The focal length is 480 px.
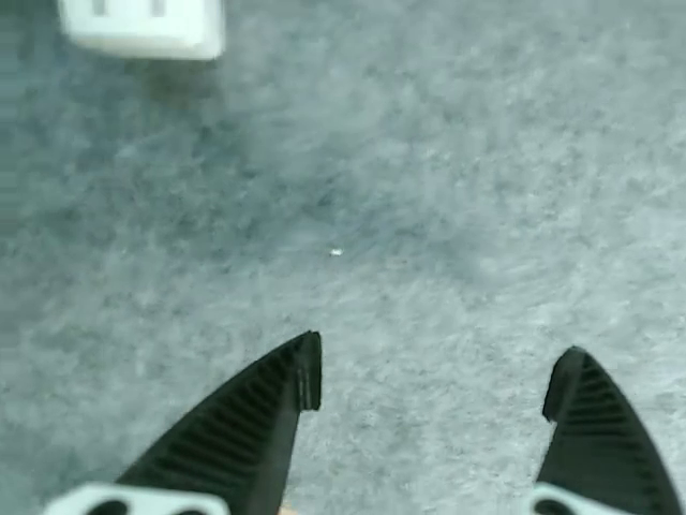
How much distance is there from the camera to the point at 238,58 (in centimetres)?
12.3

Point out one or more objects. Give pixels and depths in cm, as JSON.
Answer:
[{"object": "socket", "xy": [140, 26], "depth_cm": 10.1}]

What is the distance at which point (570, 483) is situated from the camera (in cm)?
7.9

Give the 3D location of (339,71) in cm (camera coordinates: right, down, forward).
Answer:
(-0.4, -4.8, 12.4)

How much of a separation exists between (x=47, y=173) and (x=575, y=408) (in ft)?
0.473

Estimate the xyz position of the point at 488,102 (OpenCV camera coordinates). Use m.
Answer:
(0.035, -0.041, 0.127)

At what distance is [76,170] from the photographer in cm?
13.4

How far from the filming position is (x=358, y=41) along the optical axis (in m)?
0.121

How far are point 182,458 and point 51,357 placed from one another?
102 millimetres

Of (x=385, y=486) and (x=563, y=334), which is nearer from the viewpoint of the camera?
(x=563, y=334)

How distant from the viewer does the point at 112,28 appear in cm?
10.1

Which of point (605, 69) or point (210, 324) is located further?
point (210, 324)

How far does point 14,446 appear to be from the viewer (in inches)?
6.78

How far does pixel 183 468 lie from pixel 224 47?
0.319 ft

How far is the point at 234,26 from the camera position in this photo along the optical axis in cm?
12.0

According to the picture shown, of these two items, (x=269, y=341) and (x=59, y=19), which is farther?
(x=269, y=341)

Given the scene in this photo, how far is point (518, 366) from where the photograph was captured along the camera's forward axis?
0.522 ft
